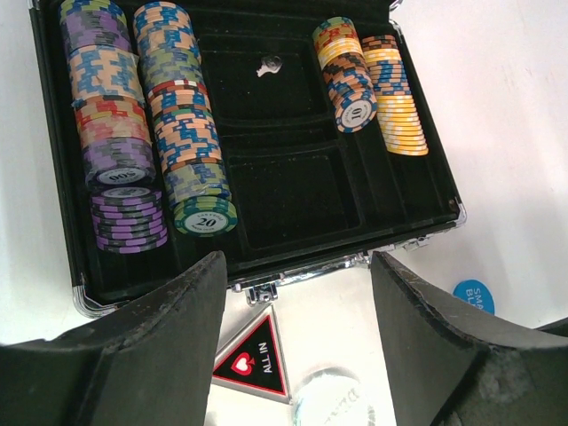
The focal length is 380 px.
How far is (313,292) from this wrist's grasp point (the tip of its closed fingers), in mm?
154

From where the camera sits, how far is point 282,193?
11.79 inches

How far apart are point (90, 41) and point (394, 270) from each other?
225 millimetres

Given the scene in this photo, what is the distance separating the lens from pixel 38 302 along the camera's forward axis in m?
0.230

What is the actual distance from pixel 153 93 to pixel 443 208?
251 mm

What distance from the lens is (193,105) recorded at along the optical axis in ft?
0.810

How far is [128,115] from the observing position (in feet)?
0.757

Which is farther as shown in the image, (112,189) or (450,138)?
(450,138)

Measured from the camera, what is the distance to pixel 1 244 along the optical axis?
0.231 m

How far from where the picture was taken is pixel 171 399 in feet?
0.285

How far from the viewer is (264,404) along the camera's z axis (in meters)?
0.260

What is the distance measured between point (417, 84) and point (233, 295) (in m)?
0.249

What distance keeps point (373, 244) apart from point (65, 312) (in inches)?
8.11

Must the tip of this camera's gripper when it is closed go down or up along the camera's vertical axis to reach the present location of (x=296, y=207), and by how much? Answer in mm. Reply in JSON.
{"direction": "up", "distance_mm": 23}

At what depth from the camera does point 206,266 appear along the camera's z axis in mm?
124

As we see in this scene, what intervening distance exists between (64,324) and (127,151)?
0.110 metres

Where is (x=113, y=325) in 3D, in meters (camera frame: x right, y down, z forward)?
(-0.035, 0.023, 0.080)

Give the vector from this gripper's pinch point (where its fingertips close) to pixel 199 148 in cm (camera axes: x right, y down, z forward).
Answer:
(-5.8, -5.8, 9.1)

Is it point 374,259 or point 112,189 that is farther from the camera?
point 112,189

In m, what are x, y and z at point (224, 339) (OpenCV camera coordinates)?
(-0.040, 0.086, 0.261)

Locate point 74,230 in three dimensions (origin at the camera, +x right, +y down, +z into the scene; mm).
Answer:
(-115, 10, 214)

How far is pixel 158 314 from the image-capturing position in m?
0.087

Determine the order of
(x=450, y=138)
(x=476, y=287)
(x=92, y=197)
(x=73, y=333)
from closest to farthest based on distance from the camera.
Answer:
(x=73, y=333), (x=92, y=197), (x=476, y=287), (x=450, y=138)

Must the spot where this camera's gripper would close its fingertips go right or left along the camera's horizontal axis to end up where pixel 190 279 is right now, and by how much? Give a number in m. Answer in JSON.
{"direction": "left", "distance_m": 0.033}

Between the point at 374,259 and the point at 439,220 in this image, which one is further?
the point at 439,220

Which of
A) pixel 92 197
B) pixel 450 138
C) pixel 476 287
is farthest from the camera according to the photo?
pixel 450 138

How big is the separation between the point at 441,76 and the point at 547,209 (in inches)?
7.95
